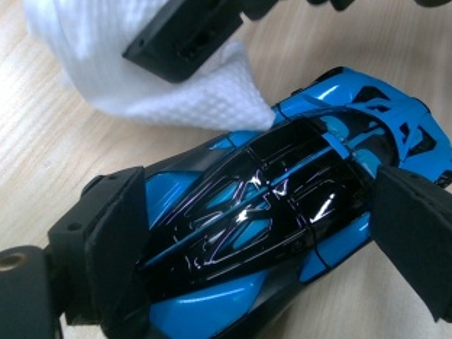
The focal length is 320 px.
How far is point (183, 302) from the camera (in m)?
0.094
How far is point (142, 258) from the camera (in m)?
0.088
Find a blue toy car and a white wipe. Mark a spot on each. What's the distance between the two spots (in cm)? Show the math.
Blue toy car: pixel (260, 197), depth: about 10.3 cm
White wipe: pixel (87, 23), depth: about 10.4 cm
Offset in the image plane: about 8.1 cm
Depth offset = 10.4 - 10.3 = 0.1 cm
Total distance = sqrt(offset in the image plane^2 + depth offset^2) = sqrt(8.1^2 + 0.1^2) = 8.1 cm
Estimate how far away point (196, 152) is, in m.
0.119
